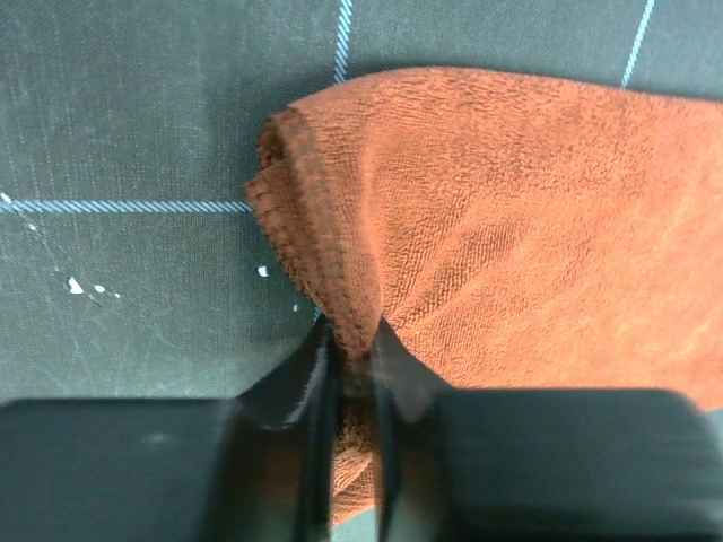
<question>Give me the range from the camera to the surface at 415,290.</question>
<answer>14.4 cm from the camera.</answer>
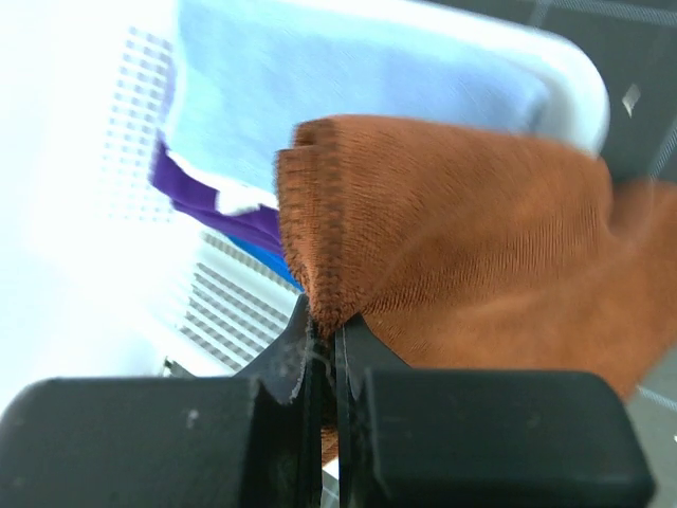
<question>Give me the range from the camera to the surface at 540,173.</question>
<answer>15.7 cm from the camera.</answer>
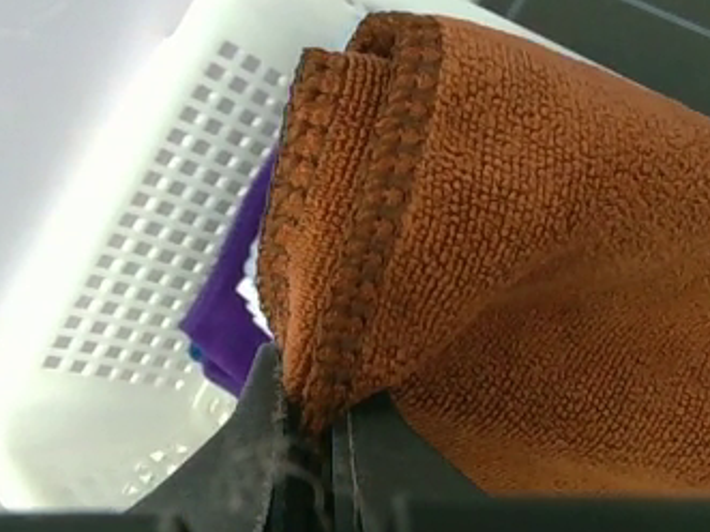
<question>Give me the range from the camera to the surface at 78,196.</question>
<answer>34.5 cm from the camera.</answer>
